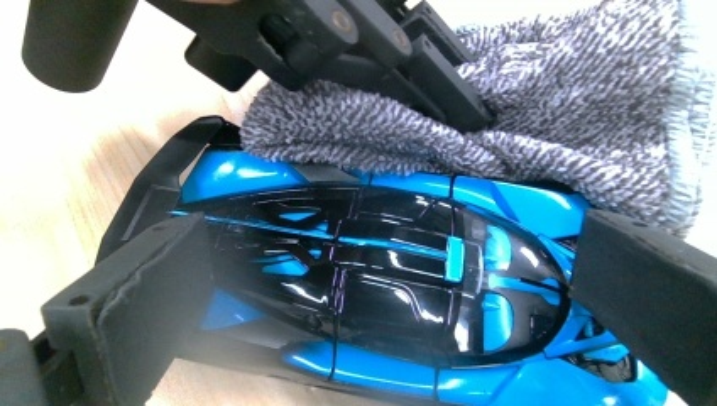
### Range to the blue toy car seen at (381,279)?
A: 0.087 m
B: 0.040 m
A

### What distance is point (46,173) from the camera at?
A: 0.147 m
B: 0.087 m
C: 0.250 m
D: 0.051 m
A

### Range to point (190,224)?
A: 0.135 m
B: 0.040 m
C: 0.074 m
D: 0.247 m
C

